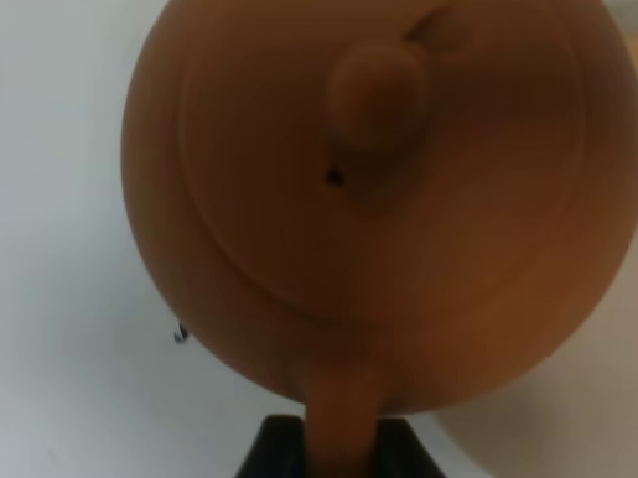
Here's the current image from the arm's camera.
### Between the spot at pixel (37, 286) and the spot at pixel (181, 404), how far is it in meters? Digits only.
0.071

### Estimate depth: the spot at pixel (145, 363). Report lengths in meters. Digits only.
0.261

### Need the closer of the spot at pixel (585, 474) and the spot at pixel (181, 404) to the camera.
spot at pixel (585, 474)

### Range to the spot at pixel (92, 87) in meters? Digits only.
0.261

### How far back from the lens is the spot at pixel (76, 128) in meters? Digits only.
0.265

### If you measured straight from the spot at pixel (76, 128) to the spot at pixel (585, 474) with a ruler, what would you get in meters? Digits only.
0.196

